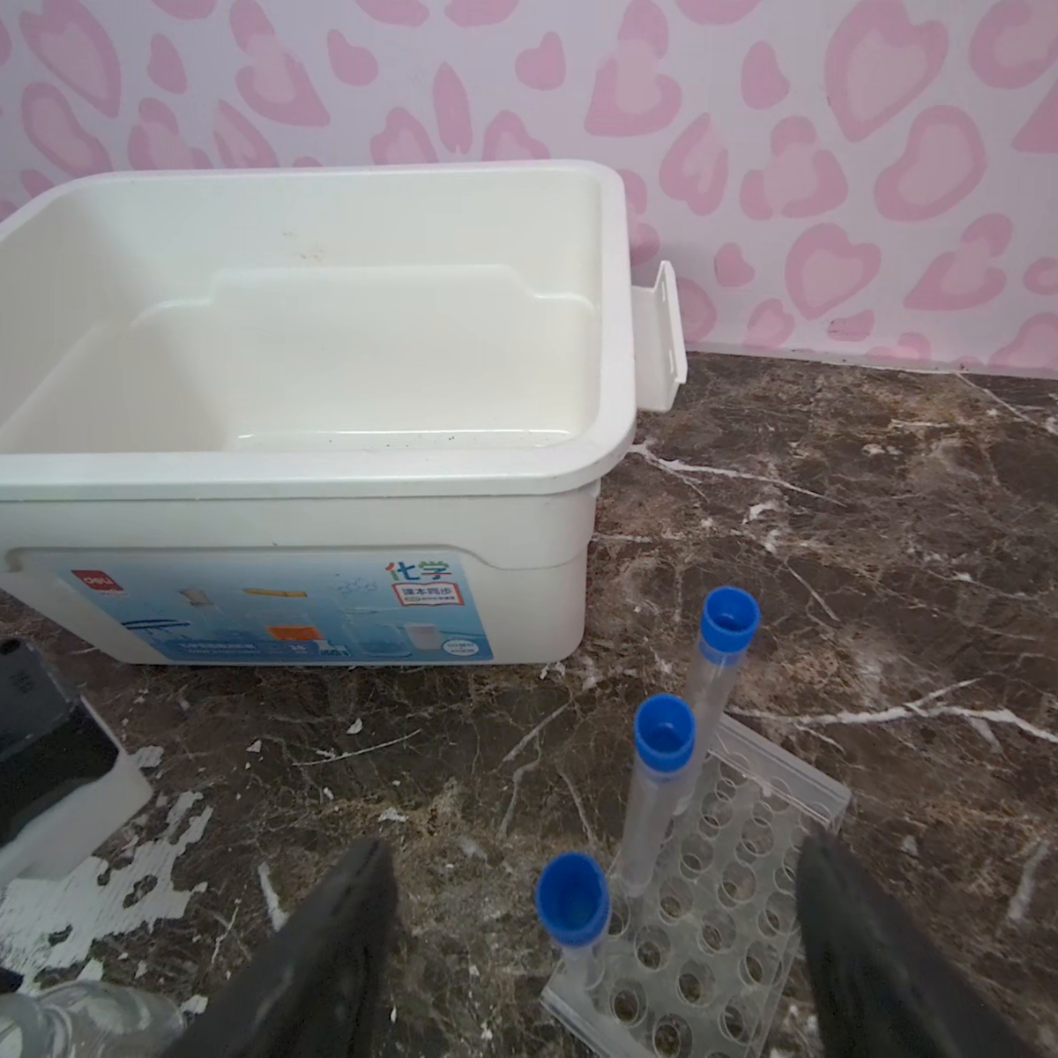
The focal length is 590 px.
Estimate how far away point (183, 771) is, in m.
0.31
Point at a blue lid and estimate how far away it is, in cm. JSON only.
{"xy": [574, 905], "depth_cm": 12.7}
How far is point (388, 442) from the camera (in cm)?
44.5
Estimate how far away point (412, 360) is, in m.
0.41
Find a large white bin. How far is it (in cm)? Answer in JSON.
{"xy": [280, 398], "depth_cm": 43.1}
